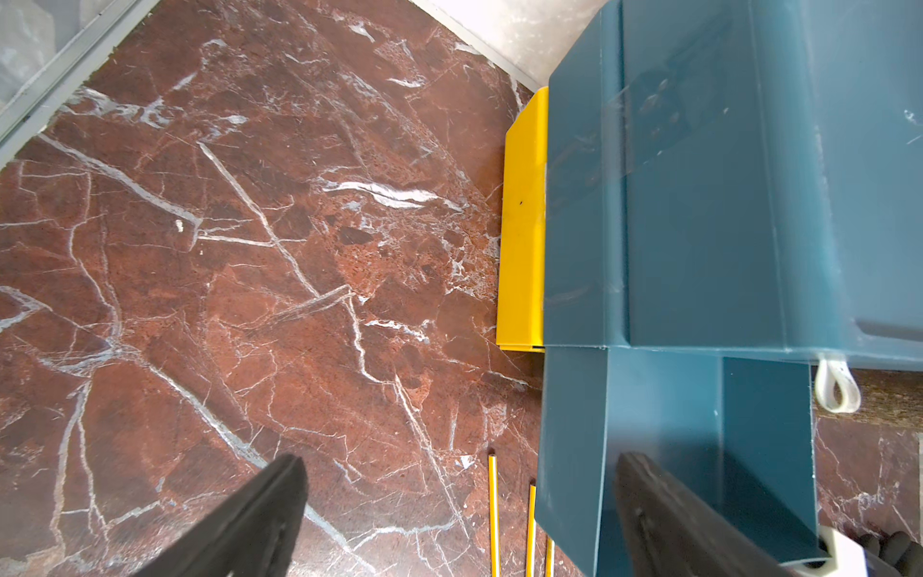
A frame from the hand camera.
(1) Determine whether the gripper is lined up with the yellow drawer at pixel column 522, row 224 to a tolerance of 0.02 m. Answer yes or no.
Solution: No.
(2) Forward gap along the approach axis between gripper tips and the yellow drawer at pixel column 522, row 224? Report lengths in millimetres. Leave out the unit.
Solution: 200
